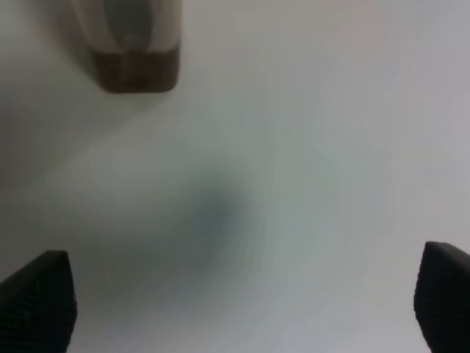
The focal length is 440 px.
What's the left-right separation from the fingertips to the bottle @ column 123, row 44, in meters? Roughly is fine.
0.05 m to the left

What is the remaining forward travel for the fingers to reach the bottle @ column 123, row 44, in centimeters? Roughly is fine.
7 cm

